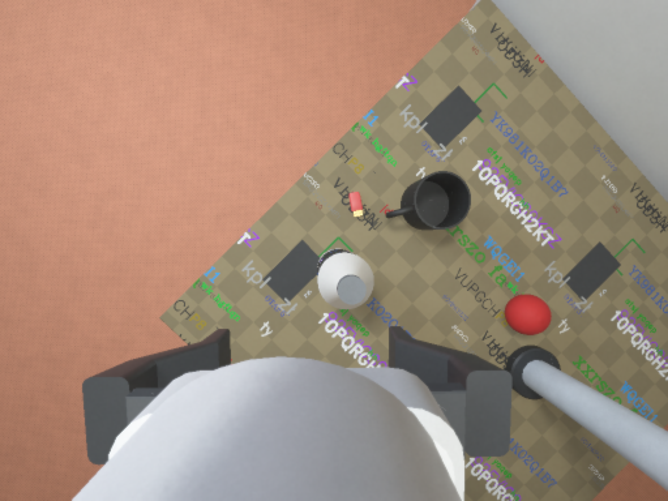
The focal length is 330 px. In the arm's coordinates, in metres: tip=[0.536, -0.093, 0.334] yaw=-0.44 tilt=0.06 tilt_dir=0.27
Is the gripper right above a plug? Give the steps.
Plug: pixel (355, 204)
Going straight down, the gripper lands at: (313, 268)
Offset right in the picture ≈ 0.071 m
Offset up in the picture ≈ 0.105 m
Picture right, in the arm's axes = (cos(yaw), sin(yaw)) = (cos(-0.44), sin(-0.44)) = (0.905, -0.426)
Picture up, in the arm's axes = (-sin(yaw), cos(yaw)) = (0.426, 0.905)
Move = offset right × picture right + offset up × picture up = 0.071 × (0.905, -0.426) + 0.105 × (0.426, 0.905) = (0.109, 0.065) m
Goal = tip + move = (0.536, -0.093) + (0.109, 0.065) = (0.645, -0.028) m
Length of the move = √(0.109² + 0.065²) = 0.127 m
Lined up (within 0.02 m)? 0.127 ≥ 0.02, so no
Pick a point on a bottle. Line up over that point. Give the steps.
Bottle: pixel (347, 285)
Going straight down, the gripper lands at: (313, 268)
Offset right in the picture ≈ 0.036 m
Offset up in the picture ≈ 0.003 m
Picture right, in the arm's axes = (cos(yaw), sin(yaw)) = (cos(-0.44), sin(-0.44)) = (0.905, -0.426)
Picture up, in the arm's axes = (-sin(yaw), cos(yaw)) = (0.426, 0.905)
Move = offset right × picture right + offset up × picture up = 0.036 × (0.905, -0.426) + 0.003 × (0.426, 0.905) = (0.034, -0.013) m
Goal = tip + move = (0.536, -0.093) + (0.034, -0.013) = (0.570, -0.106) m
Length of the move = √(0.034² + (-0.013)²) = 0.036 m
Lined up already (within 0.02 m)? 0.036 ≥ 0.02, so no
